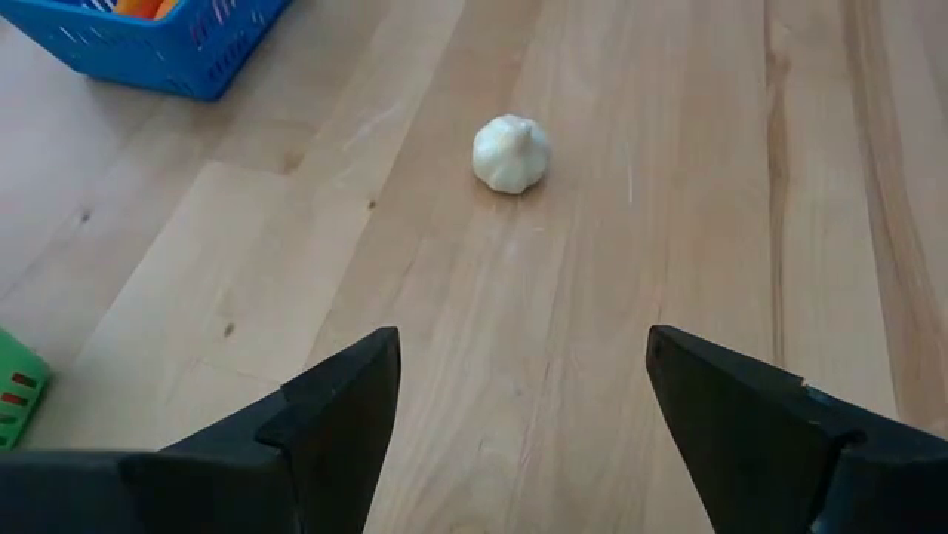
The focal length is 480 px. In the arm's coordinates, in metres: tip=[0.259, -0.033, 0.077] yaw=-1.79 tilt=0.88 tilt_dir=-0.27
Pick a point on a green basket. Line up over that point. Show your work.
Green basket: at (24, 370)
Spot straight below the gripper: (493, 435)
Gap right in the image ≈ -0.175 m
Gap up in the image ≈ 0.019 m
Image right, in the arm's axes = (cos(yaw), sin(yaw)) = (cos(-1.79), sin(-1.79)) = (-0.217, -0.976)
Image up, in the arm's axes = (-sin(yaw), cos(yaw)) = (0.976, -0.217)
Move = gap right · image right + gap up · image up = -0.175 · (-0.217, -0.976) + 0.019 · (0.976, -0.217) = (0.057, 0.167) m
Goal = tip + move = (0.259, -0.033) + (0.057, 0.167) = (0.316, 0.134) m
Distance to move = √(0.057² + 0.167²) = 0.176 m
Lined up to begin with (within 0.02 m)? 0.176 ≥ 0.02, so no
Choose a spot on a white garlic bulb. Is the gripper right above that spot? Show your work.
White garlic bulb: at (511, 146)
Spot straight below the gripper: (493, 435)
Gap right in the image ≈ 0.009 m
Gap up in the image ≈ 0.122 m
Image right, in the arm's axes = (cos(yaw), sin(yaw)) = (cos(-1.79), sin(-1.79)) = (-0.217, -0.976)
Image up, in the arm's axes = (-sin(yaw), cos(yaw)) = (0.976, -0.217)
Move = gap right · image right + gap up · image up = 0.009 · (-0.217, -0.976) + 0.122 · (0.976, -0.217) = (0.117, -0.035) m
Goal = tip + move = (0.259, -0.033) + (0.117, -0.035) = (0.376, -0.068) m
Distance to move = √(0.117² + (-0.035)²) = 0.122 m
Lined up (within 0.02 m)? 0.122 ≥ 0.02, so no
